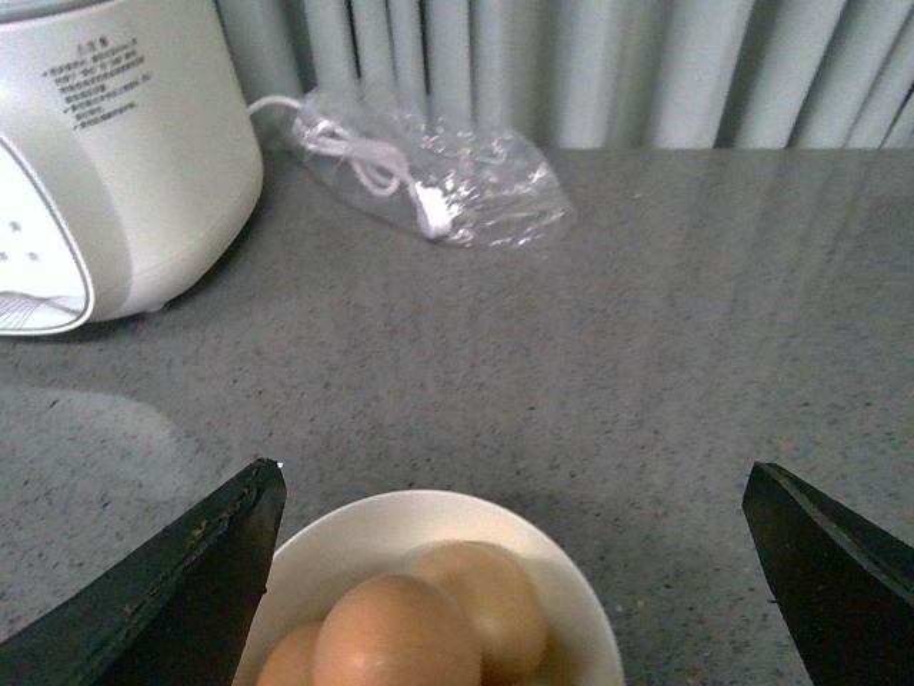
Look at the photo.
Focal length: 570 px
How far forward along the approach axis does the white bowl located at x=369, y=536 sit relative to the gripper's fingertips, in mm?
63mm
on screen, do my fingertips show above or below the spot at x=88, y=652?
above
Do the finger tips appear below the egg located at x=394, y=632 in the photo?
no
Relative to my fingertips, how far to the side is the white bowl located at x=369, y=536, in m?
0.039m to the left
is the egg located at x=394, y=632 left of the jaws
yes
